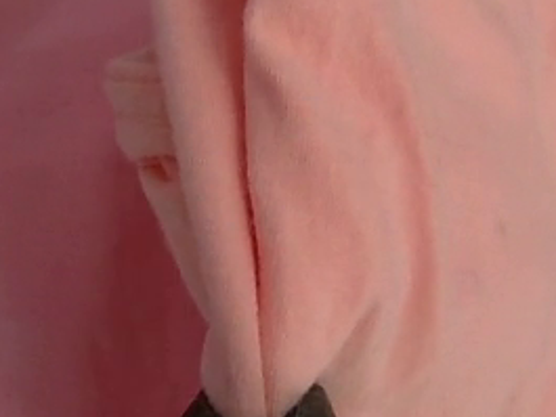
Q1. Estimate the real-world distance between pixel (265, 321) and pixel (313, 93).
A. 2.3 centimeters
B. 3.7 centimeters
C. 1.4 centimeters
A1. B

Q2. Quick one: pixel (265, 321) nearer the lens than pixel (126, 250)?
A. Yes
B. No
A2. A

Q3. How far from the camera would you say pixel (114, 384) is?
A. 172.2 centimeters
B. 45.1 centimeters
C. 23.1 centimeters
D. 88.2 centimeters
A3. C

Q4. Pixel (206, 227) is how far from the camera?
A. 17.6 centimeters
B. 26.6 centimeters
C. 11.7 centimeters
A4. C

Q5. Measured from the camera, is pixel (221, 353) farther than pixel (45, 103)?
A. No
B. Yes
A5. A

